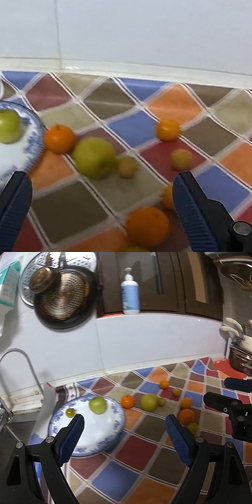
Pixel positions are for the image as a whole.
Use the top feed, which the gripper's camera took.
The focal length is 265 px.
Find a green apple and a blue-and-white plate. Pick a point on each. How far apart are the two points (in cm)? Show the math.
Green apple: pixel (4, 125), depth ≈ 34.4 cm
Blue-and-white plate: pixel (34, 148), depth ≈ 34.2 cm
Difference across the image ≈ 5.2 cm
Depth difference = 34.4 - 34.2 = 0.2 cm
Total distance = sqrt(difference across the image^2 + depth difference^2) = sqrt(5.2^2 + 0.2^2) = 5.2 cm
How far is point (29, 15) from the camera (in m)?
0.430
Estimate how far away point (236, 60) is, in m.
0.397
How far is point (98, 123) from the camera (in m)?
0.404
